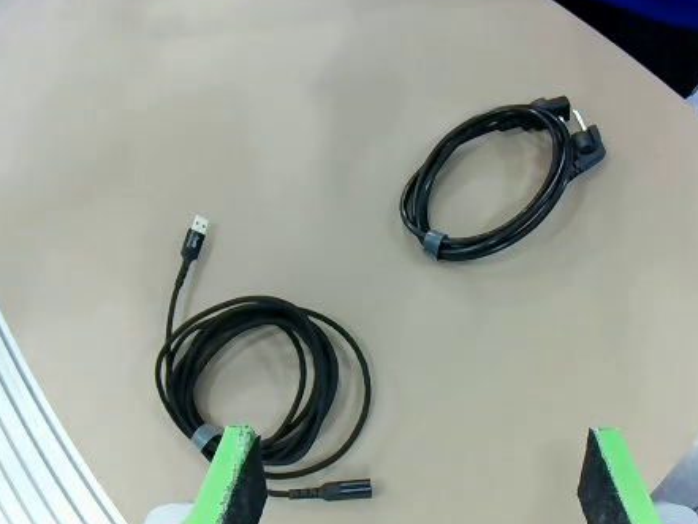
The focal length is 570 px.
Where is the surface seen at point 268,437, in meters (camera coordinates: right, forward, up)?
(-0.058, 0.388, -0.122)

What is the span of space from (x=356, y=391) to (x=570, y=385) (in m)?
0.153

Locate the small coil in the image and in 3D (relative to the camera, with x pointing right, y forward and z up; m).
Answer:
(432, 241), at (0.060, 0.408, 0.015)

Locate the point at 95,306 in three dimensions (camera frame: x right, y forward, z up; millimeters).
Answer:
(-210, 442, -34)

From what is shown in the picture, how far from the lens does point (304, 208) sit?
17.84 inches

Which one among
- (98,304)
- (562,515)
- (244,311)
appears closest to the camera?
(562,515)

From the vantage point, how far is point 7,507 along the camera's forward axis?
525 mm

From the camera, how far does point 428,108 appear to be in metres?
0.478

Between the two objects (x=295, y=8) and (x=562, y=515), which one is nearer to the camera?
(x=562, y=515)

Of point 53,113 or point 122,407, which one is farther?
point 53,113

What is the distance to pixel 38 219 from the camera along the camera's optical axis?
48.2cm

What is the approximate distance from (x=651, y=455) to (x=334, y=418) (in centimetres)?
23.0

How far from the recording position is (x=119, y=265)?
453mm

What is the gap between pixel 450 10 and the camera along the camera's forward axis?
0.523m

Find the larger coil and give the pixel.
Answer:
(255, 307)

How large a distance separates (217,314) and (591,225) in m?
0.298

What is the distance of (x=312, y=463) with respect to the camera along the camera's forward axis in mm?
379

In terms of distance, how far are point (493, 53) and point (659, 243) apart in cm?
22.9

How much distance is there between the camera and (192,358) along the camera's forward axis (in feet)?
1.303
